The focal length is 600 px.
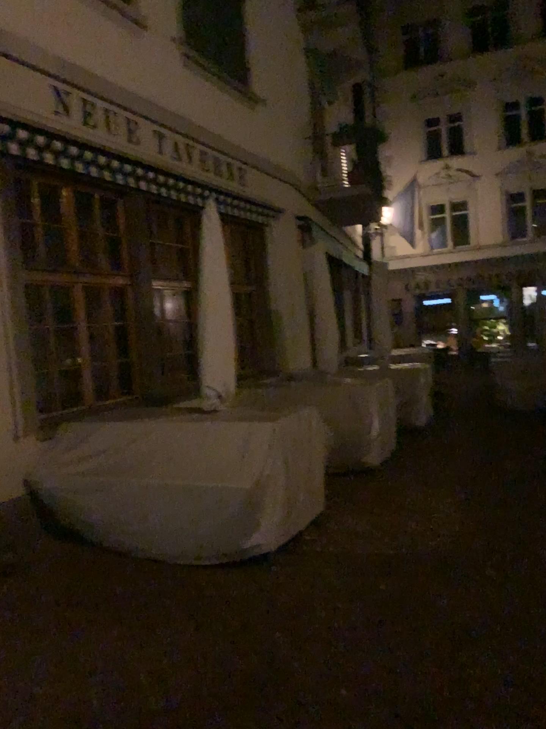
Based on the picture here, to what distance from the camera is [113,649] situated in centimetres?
287

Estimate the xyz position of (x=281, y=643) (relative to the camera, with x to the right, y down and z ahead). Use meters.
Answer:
(0.05, 1.38, 2.90)

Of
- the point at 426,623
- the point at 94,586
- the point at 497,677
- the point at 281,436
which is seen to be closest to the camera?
the point at 497,677

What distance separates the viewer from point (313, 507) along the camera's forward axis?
14.9ft

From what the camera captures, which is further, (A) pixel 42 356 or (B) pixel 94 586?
(A) pixel 42 356

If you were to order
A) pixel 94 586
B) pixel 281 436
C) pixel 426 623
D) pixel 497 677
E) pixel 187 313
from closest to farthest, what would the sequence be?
1. pixel 497 677
2. pixel 426 623
3. pixel 94 586
4. pixel 281 436
5. pixel 187 313

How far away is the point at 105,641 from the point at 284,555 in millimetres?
1370

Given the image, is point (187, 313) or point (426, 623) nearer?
point (426, 623)

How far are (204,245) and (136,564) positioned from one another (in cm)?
218

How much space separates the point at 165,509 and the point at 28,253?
2.19m

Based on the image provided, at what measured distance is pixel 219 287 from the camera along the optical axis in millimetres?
4301

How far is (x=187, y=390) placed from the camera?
4.85 metres

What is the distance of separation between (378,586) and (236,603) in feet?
2.75

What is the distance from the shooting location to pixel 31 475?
4.29 meters

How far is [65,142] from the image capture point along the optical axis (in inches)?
181

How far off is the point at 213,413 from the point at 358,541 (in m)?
1.35

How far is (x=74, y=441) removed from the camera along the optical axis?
433 centimetres

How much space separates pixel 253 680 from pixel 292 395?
8.20ft

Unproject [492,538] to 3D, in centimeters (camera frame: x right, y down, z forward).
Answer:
(154, 127, 423)

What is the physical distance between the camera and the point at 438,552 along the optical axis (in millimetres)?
4000

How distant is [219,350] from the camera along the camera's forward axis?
4.39m

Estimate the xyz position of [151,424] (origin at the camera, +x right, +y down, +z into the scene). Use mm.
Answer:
(-856, 479, 4277)
